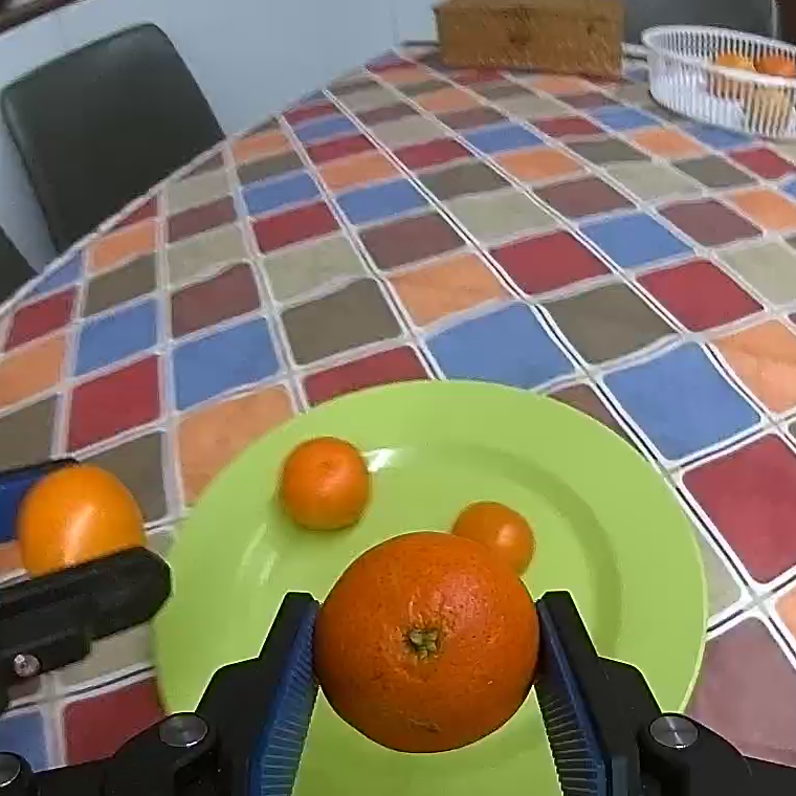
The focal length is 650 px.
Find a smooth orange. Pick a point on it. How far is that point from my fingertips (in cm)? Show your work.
Where the fingertips would meet: pixel (432, 612), depth ~ 12.9 cm
Smooth orange: pixel (425, 641), depth ~ 10.1 cm
Ahead = object depth - fingertip depth = 10.1 - 12.9 = -2.8 cm
Right of the fingertips ~ -0.1 cm
Down from the fingertips ~ -0.3 cm
Straight-line distance = sqrt(ahead**2 + right**2 + down**2) = sqrt((-2.8)**2 + (-0.1)**2 + (-0.3)**2) = 2.8 cm
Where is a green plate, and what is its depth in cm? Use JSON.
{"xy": [443, 443], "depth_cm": 30.2}
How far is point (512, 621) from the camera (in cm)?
10.6
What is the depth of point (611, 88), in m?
0.707
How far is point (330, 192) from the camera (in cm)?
54.0
